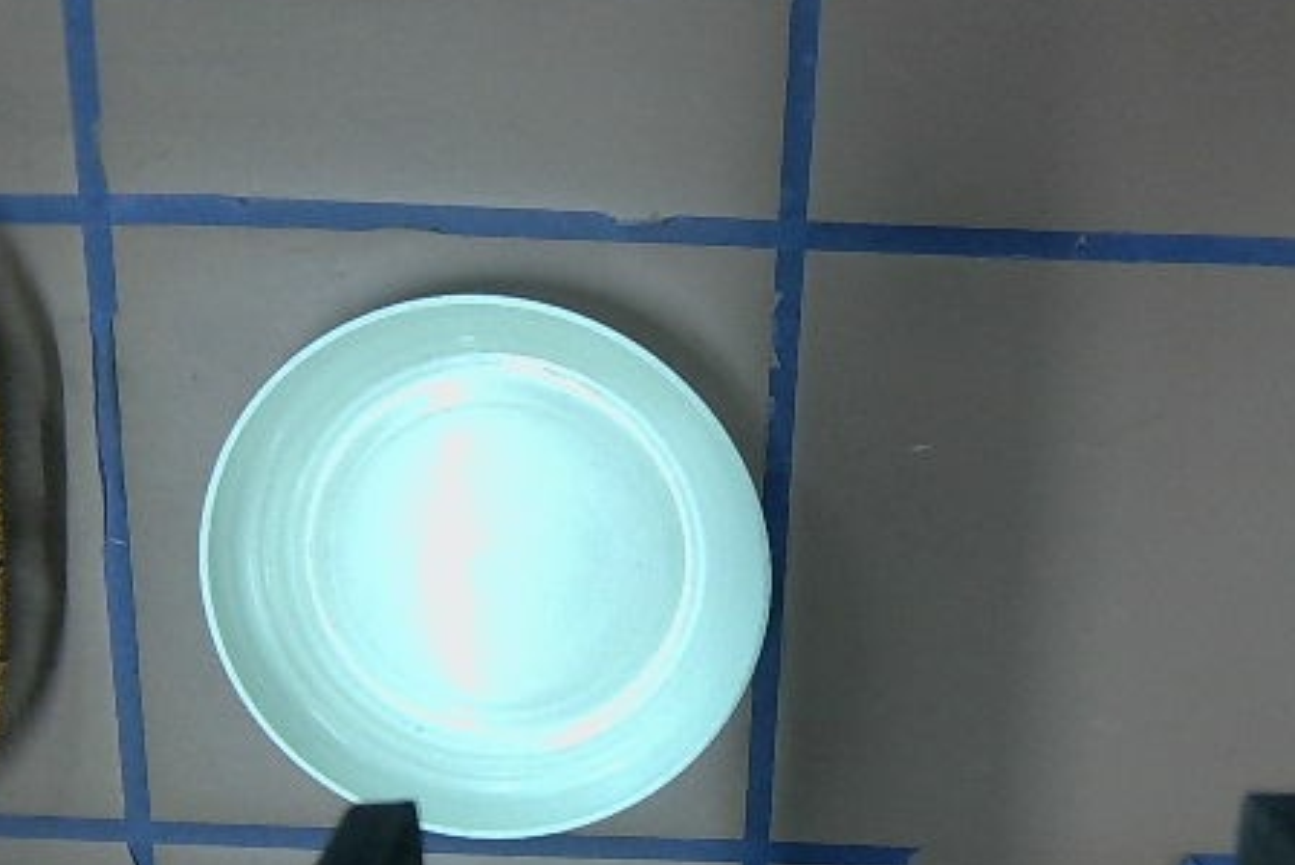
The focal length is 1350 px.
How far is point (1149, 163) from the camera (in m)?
0.46
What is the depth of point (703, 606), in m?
0.48
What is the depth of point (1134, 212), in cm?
46.2
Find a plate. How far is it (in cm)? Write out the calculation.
Location: (484, 548)
Edge pixels: (219, 464), (754, 667)
Apparent size = √((754 - 219)² + (667 - 464)²) = 572 px
Actual size ≈ 19.8 cm
Depth = focal length × actual size / apparent size = 1350 × 19.8 / 572 = 46.7 cm
